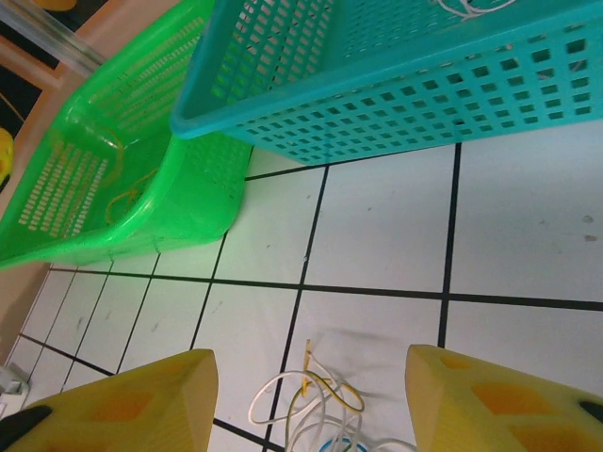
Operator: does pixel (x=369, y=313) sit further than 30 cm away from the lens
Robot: no
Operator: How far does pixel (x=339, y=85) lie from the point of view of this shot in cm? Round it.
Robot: 16 cm
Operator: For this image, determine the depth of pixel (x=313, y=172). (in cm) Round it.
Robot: 30 cm
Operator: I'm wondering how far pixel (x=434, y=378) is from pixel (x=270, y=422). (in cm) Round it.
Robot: 19 cm
